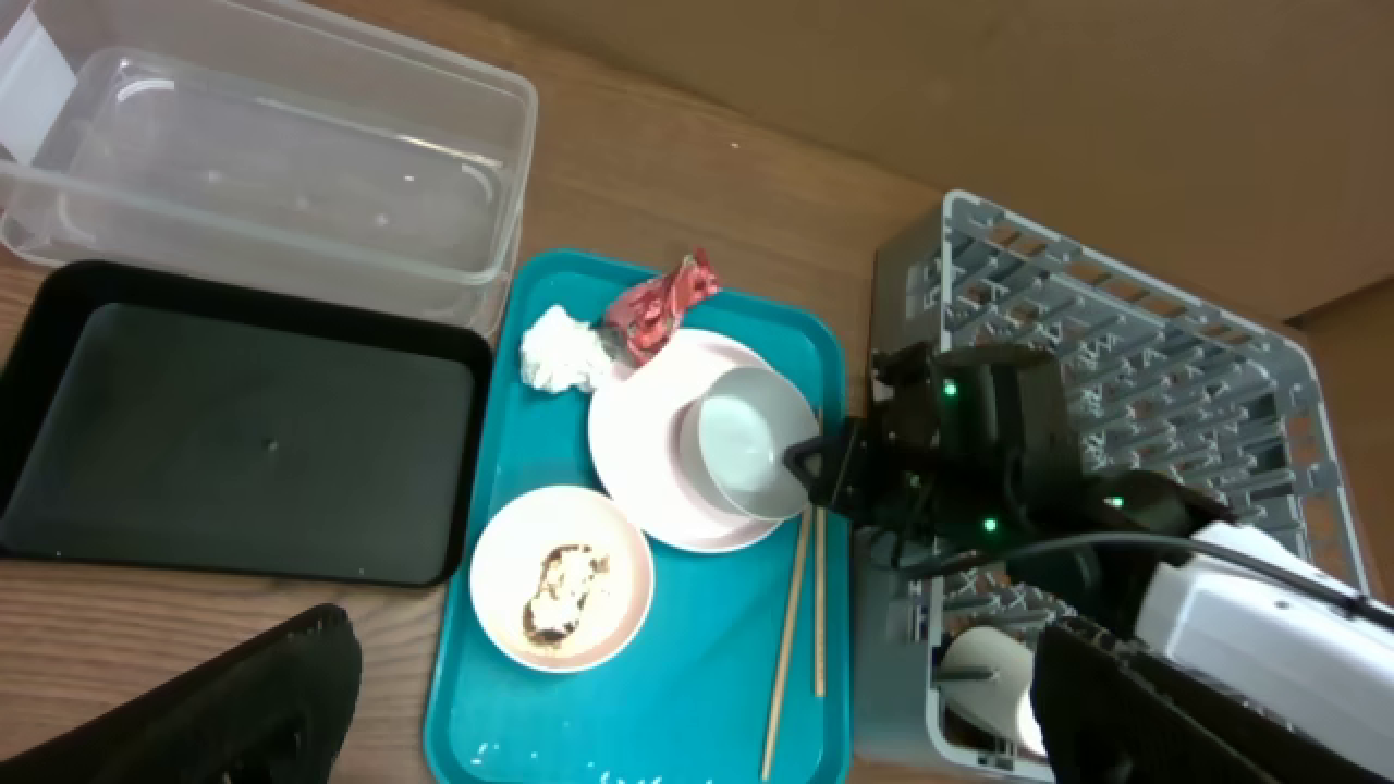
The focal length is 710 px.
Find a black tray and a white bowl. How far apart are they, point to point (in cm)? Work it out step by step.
Black tray: at (240, 423), depth: about 46.8 cm
White bowl: at (563, 515), depth: about 49.2 cm
Offset in the image plane: about 22.1 cm
Depth offset = 49.2 - 46.8 = 2.4 cm
Straight-line distance = sqrt(offset in the image plane^2 + depth offset^2) = sqrt(22.1^2 + 2.4^2) = 22.2 cm
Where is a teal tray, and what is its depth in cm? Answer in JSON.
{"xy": [650, 719], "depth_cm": 49.3}
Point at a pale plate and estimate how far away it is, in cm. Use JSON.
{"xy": [641, 403], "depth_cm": 57.4}
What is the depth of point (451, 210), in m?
0.578
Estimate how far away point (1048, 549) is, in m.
0.353
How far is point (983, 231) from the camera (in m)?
0.681
